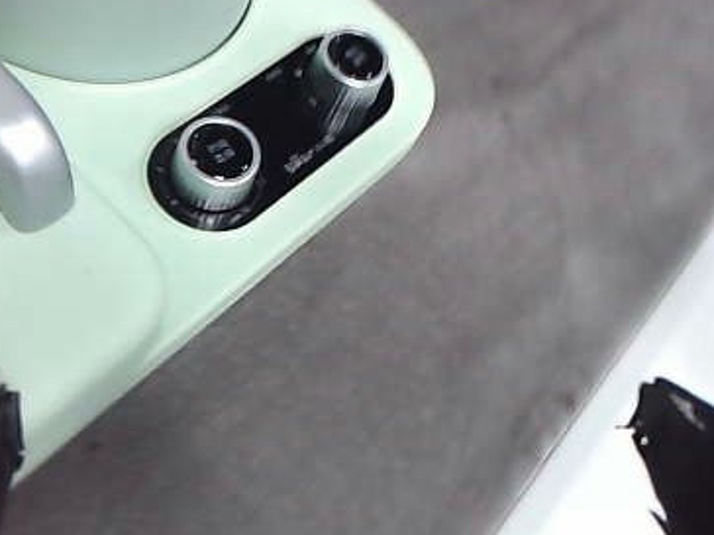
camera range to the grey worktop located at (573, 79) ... 538 millimetres
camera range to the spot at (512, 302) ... 455 millimetres
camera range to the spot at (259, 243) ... 360 millimetres
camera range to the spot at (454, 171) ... 478 millimetres
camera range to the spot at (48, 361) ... 284 millimetres
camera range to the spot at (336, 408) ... 401 millimetres
